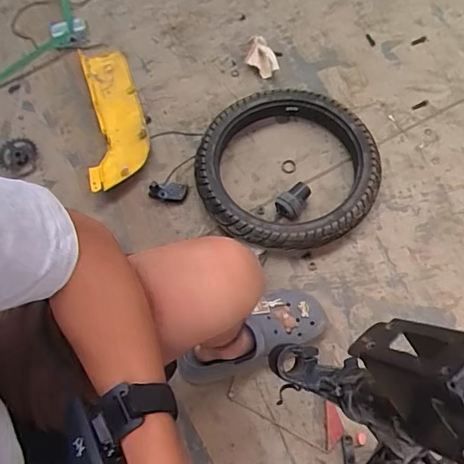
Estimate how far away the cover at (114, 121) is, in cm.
102.3
